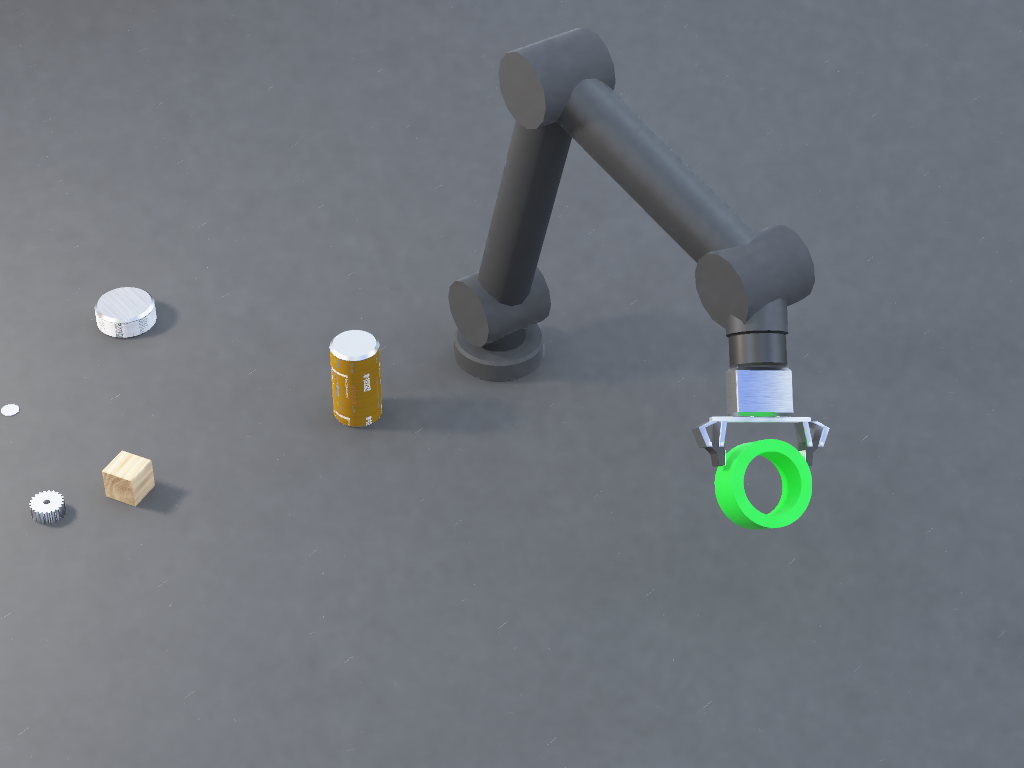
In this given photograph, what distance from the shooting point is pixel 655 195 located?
2.35 metres

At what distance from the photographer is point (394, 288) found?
9.549 ft

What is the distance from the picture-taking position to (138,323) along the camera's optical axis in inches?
110.15

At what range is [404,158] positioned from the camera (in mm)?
3190

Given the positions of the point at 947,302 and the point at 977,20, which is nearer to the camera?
the point at 947,302

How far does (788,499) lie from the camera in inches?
92.31

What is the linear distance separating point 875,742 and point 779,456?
13.80 inches

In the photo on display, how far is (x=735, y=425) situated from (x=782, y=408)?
336 millimetres

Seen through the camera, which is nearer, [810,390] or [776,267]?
[776,267]

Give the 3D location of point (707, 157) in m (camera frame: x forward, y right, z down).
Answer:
(3.200, 0.319, -0.369)

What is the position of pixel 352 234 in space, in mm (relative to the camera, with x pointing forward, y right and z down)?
(3019, -245, -230)

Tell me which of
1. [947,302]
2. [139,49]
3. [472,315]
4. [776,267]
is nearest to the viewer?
[776,267]

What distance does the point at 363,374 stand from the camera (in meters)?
2.60

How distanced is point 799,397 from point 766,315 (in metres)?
0.42

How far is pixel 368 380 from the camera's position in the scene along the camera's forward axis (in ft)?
8.57

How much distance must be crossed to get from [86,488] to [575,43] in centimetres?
85.8

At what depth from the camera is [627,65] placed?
3.43 meters
